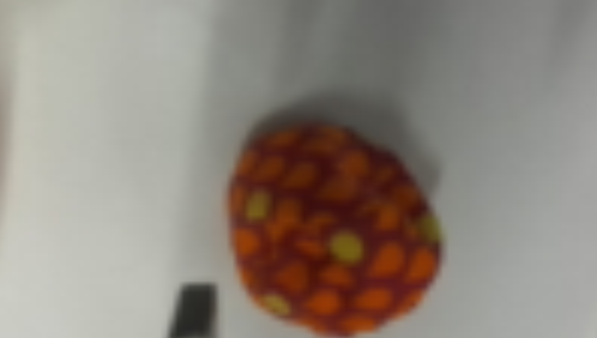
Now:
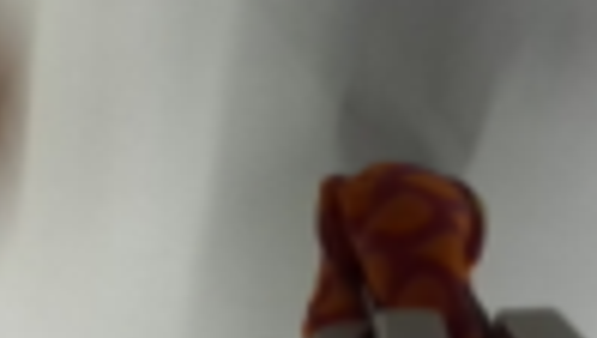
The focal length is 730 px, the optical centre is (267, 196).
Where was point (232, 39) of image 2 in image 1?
[187, 86]
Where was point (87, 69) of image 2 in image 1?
[61, 111]
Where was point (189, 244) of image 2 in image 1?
[152, 263]
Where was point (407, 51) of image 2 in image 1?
[338, 98]
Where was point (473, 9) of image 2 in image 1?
[395, 62]
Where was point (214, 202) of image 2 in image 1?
[172, 226]
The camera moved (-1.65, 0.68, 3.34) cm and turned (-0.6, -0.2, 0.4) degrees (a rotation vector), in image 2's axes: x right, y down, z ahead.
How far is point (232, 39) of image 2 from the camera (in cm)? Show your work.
Same point in image 1: (187, 86)
Lens distortion: small
Corrected for the turn = (187, 86) rotated by (0.6, 0.2, -0.4) degrees = (189, 79)
Parallax in x = 189 - 232 = -43 px
Pixels from centre = 189 - 267 = -78 px
Depth = (focal length * move right - pixels from centre * move ahead) / parallax = (730 * (-1.65) - (-78) * 3.34) / (-43) = (-1204.5 - (-260.52)) / (-43) = -943.98 / (-43) = 22.0 cm
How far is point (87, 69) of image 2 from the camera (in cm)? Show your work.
Same point in image 1: (61, 111)
Lens distortion: small
Corrected for the turn = (61, 111) rotated by (0.6, 0.2, -0.4) degrees = (63, 105)
Parallax in y = 105 - 69 = 36 px
Pixels from centre = 105 - 196 = -91 px
Depth = (focal length * move down - pixels from centre * move ahead) / parallax = (730 * 0.68 - (-91) * 3.34) / 36 = (496.4 - (-303.94)) / 36 = 800.34 / 36 = 22.2 cm
